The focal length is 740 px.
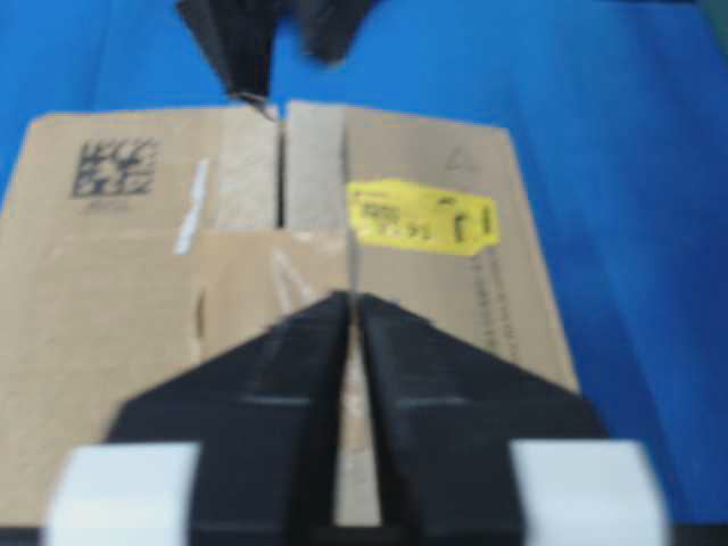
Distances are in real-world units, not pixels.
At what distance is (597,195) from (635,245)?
4.4cm

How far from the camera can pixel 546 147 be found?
501 millimetres

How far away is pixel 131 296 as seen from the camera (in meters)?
0.255

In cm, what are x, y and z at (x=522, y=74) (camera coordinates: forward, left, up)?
(54.9, -12.2, 15.4)

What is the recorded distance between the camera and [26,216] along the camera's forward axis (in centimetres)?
27.6

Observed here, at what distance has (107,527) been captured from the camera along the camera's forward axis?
0.078m

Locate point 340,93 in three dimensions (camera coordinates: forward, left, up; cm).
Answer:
(51.4, 1.2, 13.1)

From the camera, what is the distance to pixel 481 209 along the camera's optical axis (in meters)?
0.309

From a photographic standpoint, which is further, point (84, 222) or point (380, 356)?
point (84, 222)

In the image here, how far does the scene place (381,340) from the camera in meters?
0.126

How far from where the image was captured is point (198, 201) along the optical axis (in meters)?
0.279

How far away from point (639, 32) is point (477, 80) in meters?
0.164

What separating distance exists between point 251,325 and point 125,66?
0.334 m

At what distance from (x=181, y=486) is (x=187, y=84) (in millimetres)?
461

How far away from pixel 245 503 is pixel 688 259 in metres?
0.430

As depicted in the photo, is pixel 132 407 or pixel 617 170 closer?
pixel 132 407

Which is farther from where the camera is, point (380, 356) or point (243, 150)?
point (243, 150)

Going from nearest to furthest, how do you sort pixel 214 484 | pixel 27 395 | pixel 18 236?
pixel 214 484
pixel 27 395
pixel 18 236

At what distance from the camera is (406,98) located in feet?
1.698

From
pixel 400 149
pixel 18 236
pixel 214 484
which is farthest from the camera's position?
pixel 400 149

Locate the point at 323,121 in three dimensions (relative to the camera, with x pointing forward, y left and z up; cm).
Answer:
(31.3, 1.5, 6.8)

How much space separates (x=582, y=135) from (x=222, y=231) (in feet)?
1.079

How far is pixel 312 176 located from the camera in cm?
29.2
